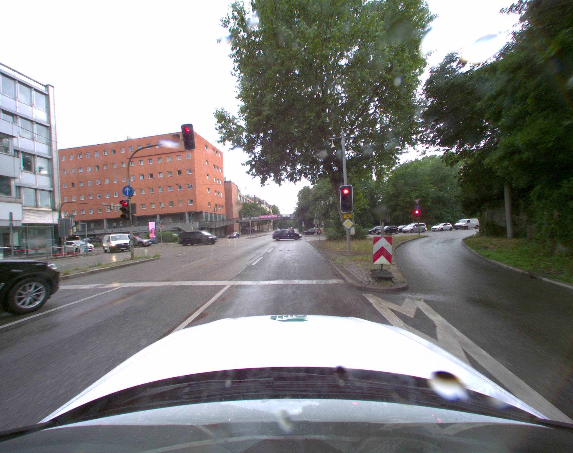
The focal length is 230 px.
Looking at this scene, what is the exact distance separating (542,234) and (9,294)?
17997mm

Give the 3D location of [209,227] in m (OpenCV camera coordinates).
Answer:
(-19.86, 0.16, 57.98)

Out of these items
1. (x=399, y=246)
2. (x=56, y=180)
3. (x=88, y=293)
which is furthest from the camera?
(x=56, y=180)

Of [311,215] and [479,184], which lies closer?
[479,184]

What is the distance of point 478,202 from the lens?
21.9 m

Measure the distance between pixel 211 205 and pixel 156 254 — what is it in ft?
177

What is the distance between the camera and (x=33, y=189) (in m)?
23.5

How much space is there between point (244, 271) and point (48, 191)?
1179 inches

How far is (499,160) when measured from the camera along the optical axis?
24.2ft

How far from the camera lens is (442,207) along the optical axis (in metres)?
58.7

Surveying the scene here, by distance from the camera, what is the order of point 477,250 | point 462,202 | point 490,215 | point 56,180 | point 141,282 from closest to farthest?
point 141,282, point 477,250, point 490,215, point 462,202, point 56,180

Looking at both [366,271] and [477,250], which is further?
[477,250]

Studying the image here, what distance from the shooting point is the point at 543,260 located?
8.81 meters

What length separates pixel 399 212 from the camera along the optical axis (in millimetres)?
56238

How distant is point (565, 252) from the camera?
943 cm

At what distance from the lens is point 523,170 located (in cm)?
804

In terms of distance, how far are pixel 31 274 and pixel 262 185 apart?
1721 cm

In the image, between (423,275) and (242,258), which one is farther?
(242,258)

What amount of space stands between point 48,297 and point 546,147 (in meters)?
13.8

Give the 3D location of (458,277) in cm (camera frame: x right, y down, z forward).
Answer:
(542, 158, 717)

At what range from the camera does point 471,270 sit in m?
8.36

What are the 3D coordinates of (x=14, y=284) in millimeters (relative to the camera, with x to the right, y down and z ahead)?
(-5189, 1089, 4285)

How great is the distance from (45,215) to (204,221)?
1359 inches
